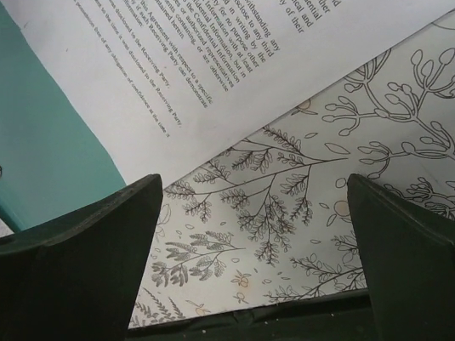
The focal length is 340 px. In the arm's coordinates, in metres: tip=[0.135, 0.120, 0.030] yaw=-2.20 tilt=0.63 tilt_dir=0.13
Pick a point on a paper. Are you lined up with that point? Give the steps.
Paper: pixel (181, 41)
Where the gripper would land if lowered vertically: (274, 162)
Offset right in the image ≈ -0.051 m
Offset up in the image ≈ 0.055 m
Image right, in the arm's axes = (cos(yaw), sin(yaw)) = (cos(-2.20), sin(-2.20)) = (-0.589, -0.808)
Image up, in the arm's axes = (-sin(yaw), cos(yaw)) = (0.808, -0.589)
Move = offset right × image right + offset up × image up = -0.051 × (-0.589, -0.808) + 0.055 × (0.808, -0.589) = (0.074, 0.009) m
Target = tip + move = (0.135, 0.120) + (0.074, 0.009) = (0.209, 0.129) m
Distance to move = √(0.074² + 0.009²) = 0.075 m
Lined up (within 0.02 m)? 0.075 ≥ 0.02, so no
